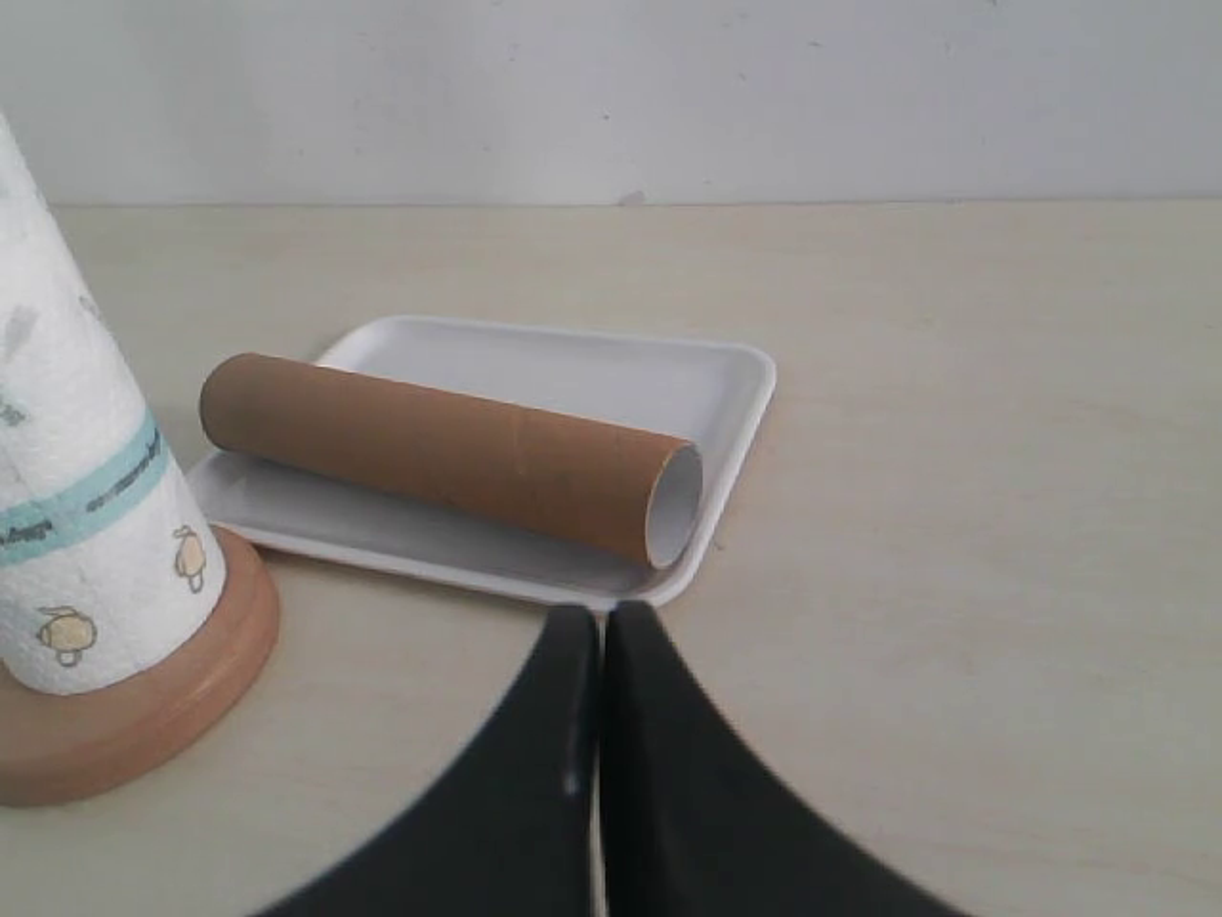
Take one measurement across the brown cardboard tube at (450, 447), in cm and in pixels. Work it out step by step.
Real span ≈ 4.8 cm
Endpoints: (435, 503), (464, 396)
Span in pixels = √((464 − 435)² + (503 − 396)²) = 111 px
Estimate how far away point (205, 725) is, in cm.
34.2
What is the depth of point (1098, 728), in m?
0.305
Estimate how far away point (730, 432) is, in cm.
45.0
